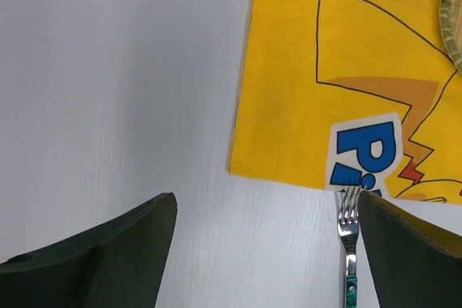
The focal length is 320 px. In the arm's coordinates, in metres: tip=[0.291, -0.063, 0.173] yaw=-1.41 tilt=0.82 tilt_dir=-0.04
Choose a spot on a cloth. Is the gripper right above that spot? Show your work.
Cloth: pixel (356, 97)
Spot straight below the gripper: (234, 168)
Error right in the picture ≈ 0.120 m
Error up in the picture ≈ 0.068 m
Picture right, in the arm's axes = (cos(yaw), sin(yaw)) = (cos(-1.41), sin(-1.41)) = (0.160, -0.987)
Picture up, in the arm's axes = (-sin(yaw), cos(yaw)) = (0.987, 0.160)
Move = error right × picture right + error up × picture up = 0.120 × (0.160, -0.987) + 0.068 × (0.987, 0.160) = (0.086, -0.108) m
Goal = tip + move = (0.291, -0.063) + (0.086, -0.108) = (0.377, -0.171) m
Distance to move = √(0.086² + (-0.108)²) = 0.138 m
Lined up (within 0.02 m)? 0.138 ≥ 0.02, so no
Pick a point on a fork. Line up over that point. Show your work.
Fork: pixel (349, 214)
Spot straight below the gripper: (234, 168)
Error right in the picture ≈ 0.119 m
Error up in the picture ≈ -0.051 m
Picture right, in the arm's axes = (cos(yaw), sin(yaw)) = (cos(-1.41), sin(-1.41)) = (0.160, -0.987)
Picture up, in the arm's axes = (-sin(yaw), cos(yaw)) = (0.987, 0.160)
Move = error right × picture right + error up × picture up = 0.119 × (0.160, -0.987) + (-0.051) × (0.987, 0.160) = (-0.031, -0.126) m
Goal = tip + move = (0.291, -0.063) + (-0.031, -0.126) = (0.260, -0.189) m
Distance to move = √((-0.031)² + (-0.126)²) = 0.130 m
Already lined up (within 0.02 m)? 0.130 ≥ 0.02, so no
